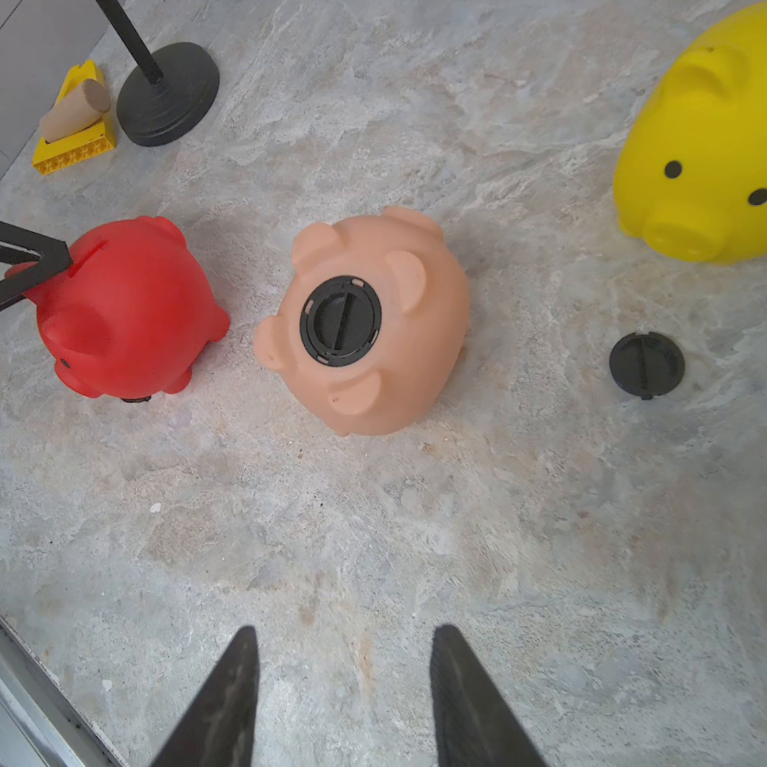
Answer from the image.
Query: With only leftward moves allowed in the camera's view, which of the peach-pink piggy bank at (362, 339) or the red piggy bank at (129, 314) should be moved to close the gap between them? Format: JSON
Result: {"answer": "the peach-pink piggy bank"}
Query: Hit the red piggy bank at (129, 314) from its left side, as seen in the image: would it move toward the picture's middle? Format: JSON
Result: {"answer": "yes"}
